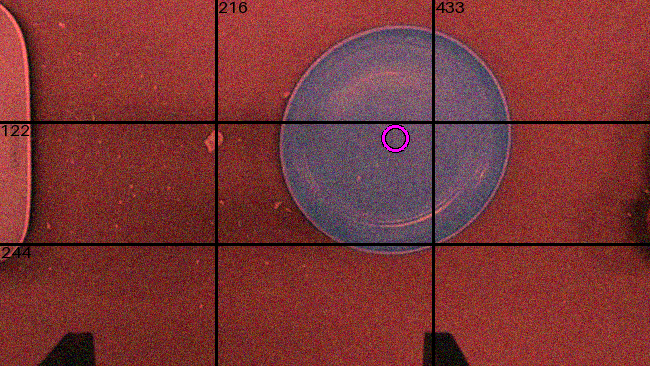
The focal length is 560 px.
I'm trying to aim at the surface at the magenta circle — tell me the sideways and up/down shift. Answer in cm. 9.6 centimetres to the right and 3.0 centimetres up to line up with the surface at the magenta circle.
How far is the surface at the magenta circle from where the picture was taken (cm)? The depth is 48.7 centimetres.
